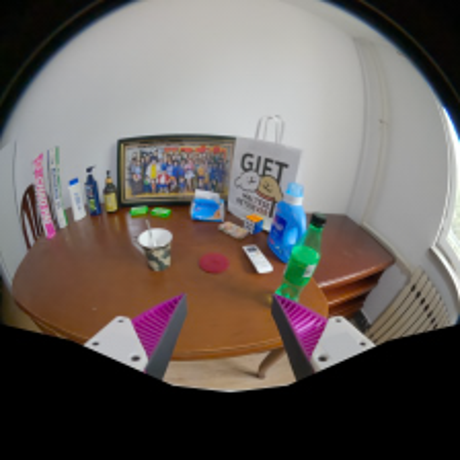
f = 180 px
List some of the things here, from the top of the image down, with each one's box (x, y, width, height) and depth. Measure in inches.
- white gift bag: [228, 115, 74, 115], 26.3 in
- framed group photo: [117, 136, 119, 69], 31.0 in
- dark blue pump bottle: [84, 166, 17, 50], 25.0 in
- blue detergent bottle: [269, 183, 37, 80], 21.0 in
- blue tissue pack: [191, 189, 33, 33], 29.7 in
- green packet: [129, 205, 19, 11], 29.7 in
- green packet: [150, 207, 20, 11], 29.5 in
- green plastic bottle: [275, 214, 52, 88], 12.7 in
- orange and blue box: [244, 214, 19, 20], 26.8 in
- patterned paper cup: [138, 228, 34, 43], 19.7 in
- white remote control: [242, 244, 31, 29], 20.8 in
- red round coaster: [199, 253, 31, 20], 21.2 in

